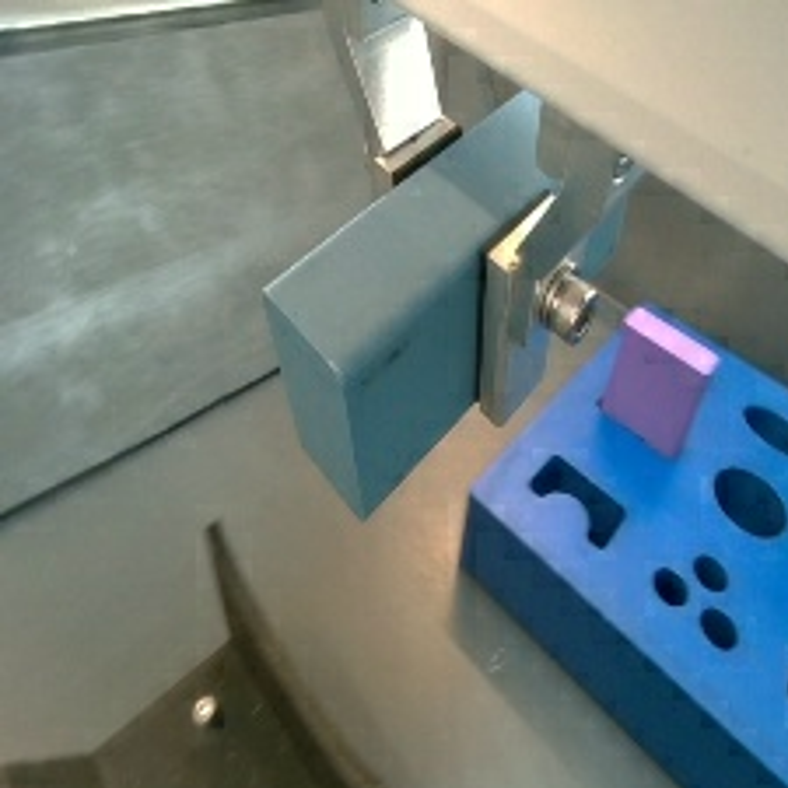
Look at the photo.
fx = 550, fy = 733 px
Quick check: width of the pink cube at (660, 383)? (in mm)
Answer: 51 mm
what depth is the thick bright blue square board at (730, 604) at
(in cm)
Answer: 28.0 cm
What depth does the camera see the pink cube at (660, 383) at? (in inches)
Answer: 12.7 in
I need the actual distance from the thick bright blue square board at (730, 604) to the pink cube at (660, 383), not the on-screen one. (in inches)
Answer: 4.0 in
